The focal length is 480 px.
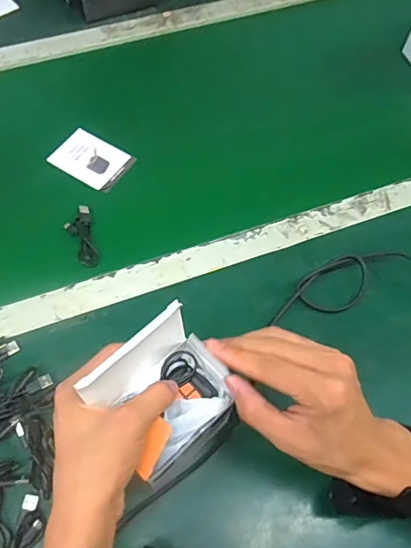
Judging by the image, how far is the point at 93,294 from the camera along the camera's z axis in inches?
21.18

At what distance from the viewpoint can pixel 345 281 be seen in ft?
1.84

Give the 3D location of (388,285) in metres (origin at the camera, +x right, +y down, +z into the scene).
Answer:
(0.209, 0.014, 0.556)

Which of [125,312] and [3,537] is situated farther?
[125,312]

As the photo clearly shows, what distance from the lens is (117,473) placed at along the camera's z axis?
315 mm

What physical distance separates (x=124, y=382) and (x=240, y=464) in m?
0.16

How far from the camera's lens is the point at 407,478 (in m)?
0.36

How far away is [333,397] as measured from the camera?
0.33m

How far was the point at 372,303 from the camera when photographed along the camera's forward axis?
21.73 inches

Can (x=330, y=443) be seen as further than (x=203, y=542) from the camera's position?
No

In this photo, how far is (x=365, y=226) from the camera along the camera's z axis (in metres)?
0.60

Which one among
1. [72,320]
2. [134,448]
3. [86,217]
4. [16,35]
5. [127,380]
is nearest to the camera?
[134,448]

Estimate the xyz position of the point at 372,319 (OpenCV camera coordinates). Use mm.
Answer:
(189, 53, 552)

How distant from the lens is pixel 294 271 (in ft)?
1.88

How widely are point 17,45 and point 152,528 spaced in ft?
2.32

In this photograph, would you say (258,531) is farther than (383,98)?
No

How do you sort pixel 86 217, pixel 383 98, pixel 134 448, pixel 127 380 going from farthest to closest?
pixel 383 98 > pixel 86 217 > pixel 127 380 > pixel 134 448

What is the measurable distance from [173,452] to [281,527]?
0.15 metres

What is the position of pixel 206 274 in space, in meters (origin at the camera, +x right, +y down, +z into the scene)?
(0.000, 0.002, 0.565)

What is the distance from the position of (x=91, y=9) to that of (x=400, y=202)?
56.1cm

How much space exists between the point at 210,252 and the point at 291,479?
262 millimetres

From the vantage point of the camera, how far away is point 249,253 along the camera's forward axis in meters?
0.58

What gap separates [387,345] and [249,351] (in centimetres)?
25.8
